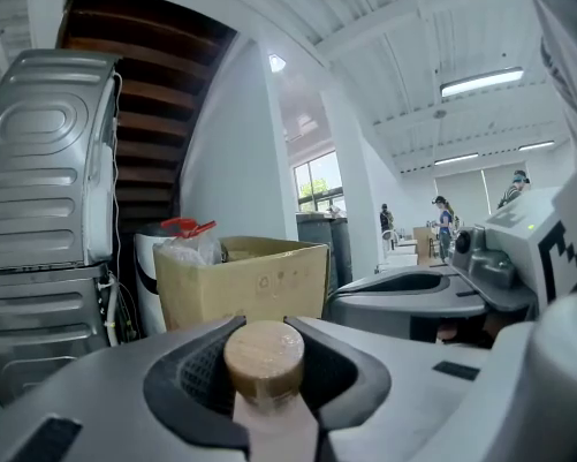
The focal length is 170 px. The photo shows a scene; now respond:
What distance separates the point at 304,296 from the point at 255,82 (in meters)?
1.327

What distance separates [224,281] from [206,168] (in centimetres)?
140.2

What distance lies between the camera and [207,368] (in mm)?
59

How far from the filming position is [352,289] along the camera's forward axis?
13.2 cm

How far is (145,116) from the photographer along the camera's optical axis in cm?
104.4

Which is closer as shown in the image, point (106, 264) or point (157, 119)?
point (106, 264)

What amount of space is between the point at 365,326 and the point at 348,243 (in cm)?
180.9

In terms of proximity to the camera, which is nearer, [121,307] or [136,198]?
[121,307]

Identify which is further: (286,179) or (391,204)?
(391,204)

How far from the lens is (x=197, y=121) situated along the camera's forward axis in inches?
52.67

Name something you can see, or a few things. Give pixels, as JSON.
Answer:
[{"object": "small pale bottle", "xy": [283, 436]}]

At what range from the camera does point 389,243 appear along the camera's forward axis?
282.7 centimetres

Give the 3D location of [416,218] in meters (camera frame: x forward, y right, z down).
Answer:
(4.986, 4.043, -0.400)

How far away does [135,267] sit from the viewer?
3.139 ft

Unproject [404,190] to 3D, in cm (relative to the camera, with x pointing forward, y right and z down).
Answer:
(512.3, 375.1, -128.0)

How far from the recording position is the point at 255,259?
42.2 centimetres

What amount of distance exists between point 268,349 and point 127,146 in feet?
6.349

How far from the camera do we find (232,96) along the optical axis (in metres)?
1.133
